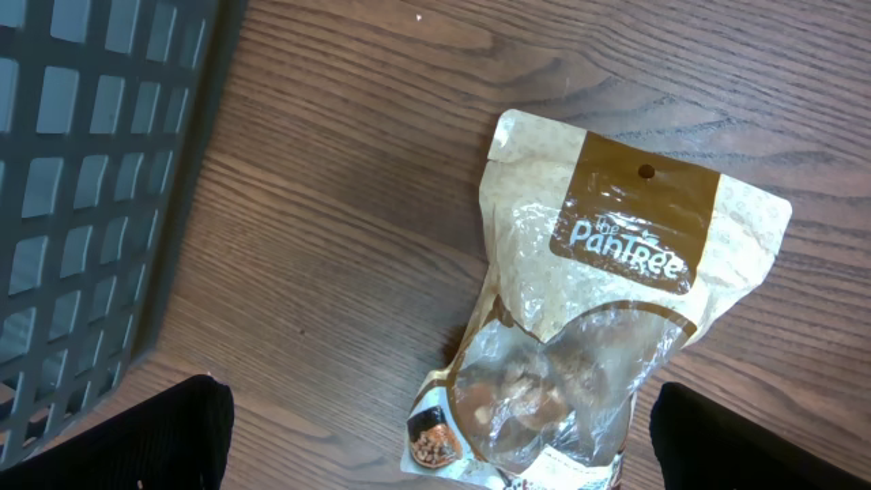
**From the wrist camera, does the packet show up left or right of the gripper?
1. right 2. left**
1

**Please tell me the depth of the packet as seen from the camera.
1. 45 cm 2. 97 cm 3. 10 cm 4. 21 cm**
4

